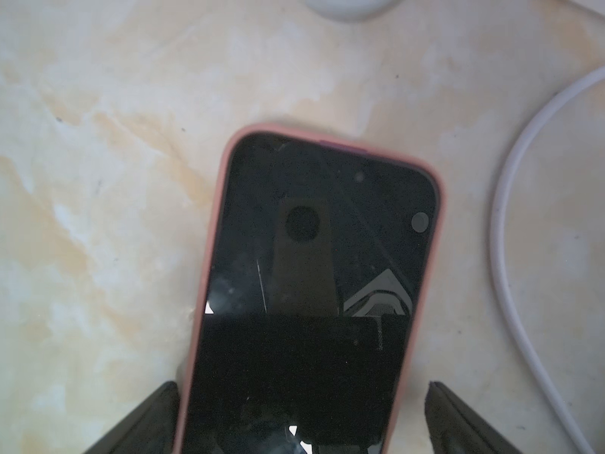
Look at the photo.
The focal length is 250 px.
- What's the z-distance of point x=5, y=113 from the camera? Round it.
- 9 cm.
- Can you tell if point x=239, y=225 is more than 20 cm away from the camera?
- No.
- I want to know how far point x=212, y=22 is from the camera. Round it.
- 9 cm.
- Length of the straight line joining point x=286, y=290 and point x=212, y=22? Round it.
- 9 cm.
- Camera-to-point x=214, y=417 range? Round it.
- 9 cm.
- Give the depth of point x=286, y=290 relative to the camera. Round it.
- 9 cm.
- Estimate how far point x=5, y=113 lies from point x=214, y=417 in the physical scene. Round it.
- 12 cm.
